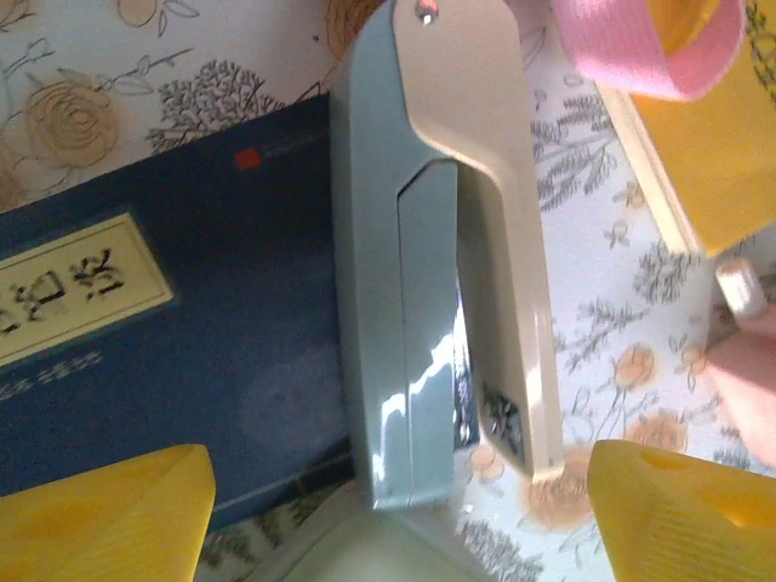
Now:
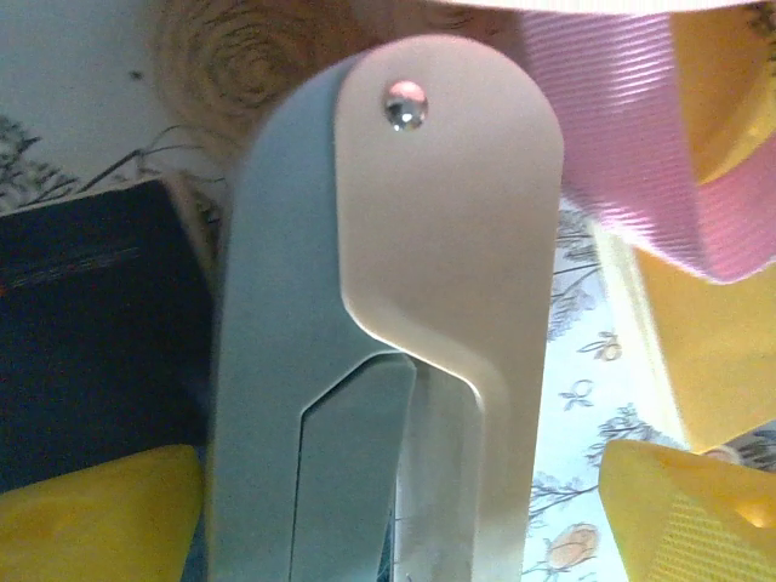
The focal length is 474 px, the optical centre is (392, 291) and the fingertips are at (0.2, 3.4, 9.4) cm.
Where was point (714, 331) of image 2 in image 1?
[707, 158]
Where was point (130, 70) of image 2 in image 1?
[313, 36]
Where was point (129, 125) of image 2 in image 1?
[312, 68]
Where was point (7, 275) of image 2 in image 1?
[263, 150]
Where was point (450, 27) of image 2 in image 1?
out of view
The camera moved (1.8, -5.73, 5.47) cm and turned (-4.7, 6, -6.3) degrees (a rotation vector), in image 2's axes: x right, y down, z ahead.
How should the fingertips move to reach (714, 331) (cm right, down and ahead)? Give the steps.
Same point in image 1: (707, 158)
Lens distortion: small
With the camera's turn undone = (707, 158) rotated by (4.7, -6, 6.3) degrees = (660, 157)
Shift in y = 157 - 331 = -174 px
Pixels from centre = 157 - 291 = -134 px
Depth = (focal length * move down - pixels from centre * move ahead) / shift = (474 * (-5.73) - (-134) * 5.47) / (-174) = (-2716.02 - (-732.98)) / (-174) = -1983.04 / (-174) = 11.4 cm
Right of the camera ~ 7.9 cm
Down from the camera ~ 1.0 cm
From the fingertips = (right, down, depth) - fingertips = (7.9, 1.0, 11.4) - (0.2, 3.4, 9.4) = (7.7, -2.4, 2.0) cm
Between the fingers? no
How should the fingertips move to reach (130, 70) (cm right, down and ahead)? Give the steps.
Same point in image 1: (313, 36)
Lens distortion: small
With the camera's turn undone = (313, 36) rotated by (4.7, -6, 6.3) degrees = (289, -33)
Shift in x = 289 - 130 = 159 px
Pixels from centre = 289 - 392 = -103 px
Depth = (focal length * move right - pixels from centre * move ahead) / shift = (474 * 1.8 - (-103) * 5.47) / 159 = (853.2 - (-563.41)) / 159 = 1416.61 / 159 = 8.9 cm
Right of the camera = (x - centre x) * depth / focal length = (130 - 392) * 8.9 / 474 = -4.9 cm
Down from the camera = (y - centre y) * depth / focal length = (70 - 291) * 8.9 / 474 = -4.1 cm
From the fingertips = (right, down, depth) - fingertips = (-4.9, -4.1, 8.9) - (0.2, 3.4, 9.4) = (-5.1, -7.5, -0.5) cm
Between the fingers? no
